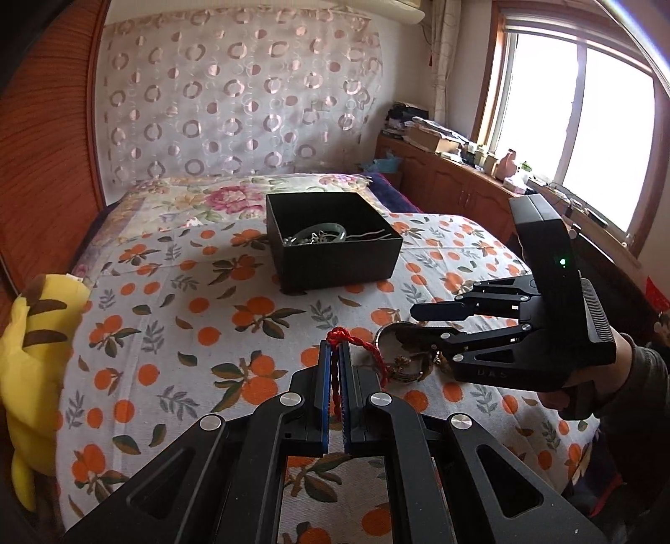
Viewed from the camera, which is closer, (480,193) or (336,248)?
(336,248)

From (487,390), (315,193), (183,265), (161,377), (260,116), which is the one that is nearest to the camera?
(161,377)

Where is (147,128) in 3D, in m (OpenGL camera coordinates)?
(-1.412, 1.181, -1.279)

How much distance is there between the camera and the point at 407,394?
0.186 metres

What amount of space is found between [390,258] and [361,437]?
0.227 m

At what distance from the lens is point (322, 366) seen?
93 millimetres

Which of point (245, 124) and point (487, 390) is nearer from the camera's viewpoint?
point (487, 390)

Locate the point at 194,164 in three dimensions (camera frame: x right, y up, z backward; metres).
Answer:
(-1.109, 0.951, -1.649)

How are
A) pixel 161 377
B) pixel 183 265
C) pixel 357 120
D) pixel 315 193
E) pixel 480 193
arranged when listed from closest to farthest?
pixel 161 377, pixel 183 265, pixel 315 193, pixel 480 193, pixel 357 120

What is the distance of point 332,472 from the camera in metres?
0.135

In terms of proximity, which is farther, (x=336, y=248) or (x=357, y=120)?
(x=357, y=120)

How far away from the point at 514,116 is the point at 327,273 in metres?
2.110

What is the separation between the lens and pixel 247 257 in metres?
0.294

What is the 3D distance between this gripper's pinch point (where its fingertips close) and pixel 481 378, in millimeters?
93

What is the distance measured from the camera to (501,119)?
1.385 meters

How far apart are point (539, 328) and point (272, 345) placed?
20.7 cm

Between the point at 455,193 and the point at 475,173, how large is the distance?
206 millimetres

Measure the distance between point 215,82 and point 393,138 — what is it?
1.542 m

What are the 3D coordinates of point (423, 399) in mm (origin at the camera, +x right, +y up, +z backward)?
(71, -92, -184)

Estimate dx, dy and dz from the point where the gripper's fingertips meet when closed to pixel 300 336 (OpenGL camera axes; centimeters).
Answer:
(-2.9, -1.0, -8.9)

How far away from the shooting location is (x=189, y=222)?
77.1 centimetres

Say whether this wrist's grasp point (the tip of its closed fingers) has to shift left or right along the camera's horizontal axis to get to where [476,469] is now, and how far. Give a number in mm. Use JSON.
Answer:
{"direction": "right", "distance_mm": 33}

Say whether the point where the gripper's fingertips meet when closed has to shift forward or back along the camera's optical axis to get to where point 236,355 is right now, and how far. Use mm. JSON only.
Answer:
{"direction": "forward", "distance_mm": 63}

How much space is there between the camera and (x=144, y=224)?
75.0 centimetres

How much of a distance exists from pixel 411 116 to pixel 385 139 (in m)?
0.331

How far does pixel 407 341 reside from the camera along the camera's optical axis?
0.212 meters

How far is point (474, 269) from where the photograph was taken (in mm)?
347
